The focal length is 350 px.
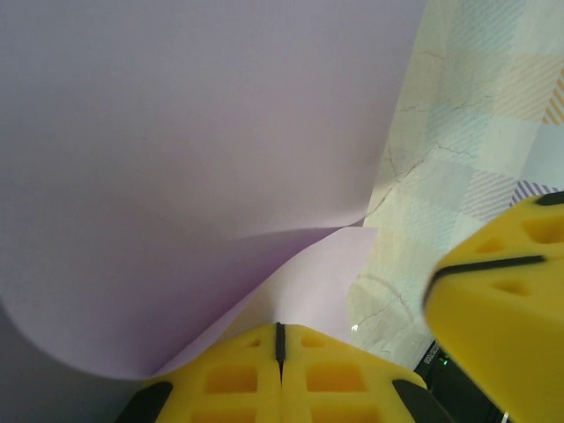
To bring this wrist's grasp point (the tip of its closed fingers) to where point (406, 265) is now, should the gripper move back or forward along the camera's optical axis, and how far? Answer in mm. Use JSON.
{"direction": "forward", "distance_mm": 85}

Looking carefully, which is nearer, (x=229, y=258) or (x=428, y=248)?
(x=229, y=258)

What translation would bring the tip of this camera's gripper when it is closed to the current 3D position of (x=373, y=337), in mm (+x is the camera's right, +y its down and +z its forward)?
(49, 29, 85)

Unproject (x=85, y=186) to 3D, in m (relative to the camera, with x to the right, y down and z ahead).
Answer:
(-0.024, -0.003, 0.044)

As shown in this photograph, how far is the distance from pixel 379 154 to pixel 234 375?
75mm

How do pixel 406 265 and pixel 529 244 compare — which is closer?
pixel 529 244

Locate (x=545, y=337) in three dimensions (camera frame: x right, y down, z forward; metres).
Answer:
(0.048, 0.022, 0.061)

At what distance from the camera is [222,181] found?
62mm

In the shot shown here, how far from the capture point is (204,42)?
0.162 feet

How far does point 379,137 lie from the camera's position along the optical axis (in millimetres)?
103

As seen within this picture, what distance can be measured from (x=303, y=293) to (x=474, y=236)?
1.87 inches

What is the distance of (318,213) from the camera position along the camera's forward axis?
3.59 inches

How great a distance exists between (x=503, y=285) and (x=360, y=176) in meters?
0.046

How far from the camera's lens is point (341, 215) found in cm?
10.1

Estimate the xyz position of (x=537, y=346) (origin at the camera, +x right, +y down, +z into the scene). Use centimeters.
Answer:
(4.7, 2.4, 6.2)

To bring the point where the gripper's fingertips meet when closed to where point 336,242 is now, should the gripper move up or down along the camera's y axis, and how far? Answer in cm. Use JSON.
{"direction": "up", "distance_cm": 2.6}

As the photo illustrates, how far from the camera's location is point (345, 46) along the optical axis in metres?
0.075

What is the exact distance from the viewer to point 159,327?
0.204ft

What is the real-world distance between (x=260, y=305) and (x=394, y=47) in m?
0.075

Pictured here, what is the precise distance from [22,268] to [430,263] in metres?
0.223

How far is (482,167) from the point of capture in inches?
9.66

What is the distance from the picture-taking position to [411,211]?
15.1 cm

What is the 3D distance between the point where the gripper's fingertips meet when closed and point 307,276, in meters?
0.020

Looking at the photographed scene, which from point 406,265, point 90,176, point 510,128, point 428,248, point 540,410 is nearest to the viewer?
point 90,176

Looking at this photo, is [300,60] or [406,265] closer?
[300,60]

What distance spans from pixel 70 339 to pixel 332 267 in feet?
0.248

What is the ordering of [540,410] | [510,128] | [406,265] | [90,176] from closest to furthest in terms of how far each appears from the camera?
[90,176] < [540,410] < [406,265] < [510,128]
